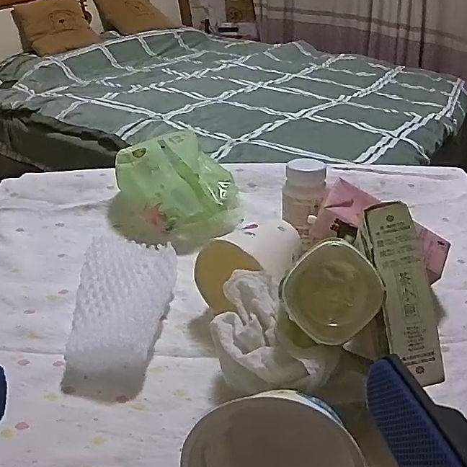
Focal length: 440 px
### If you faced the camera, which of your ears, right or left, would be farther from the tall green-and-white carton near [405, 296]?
Right.

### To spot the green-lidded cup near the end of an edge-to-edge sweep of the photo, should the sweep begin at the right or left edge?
Left.

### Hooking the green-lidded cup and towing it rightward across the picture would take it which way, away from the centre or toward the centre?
Away from the centre.

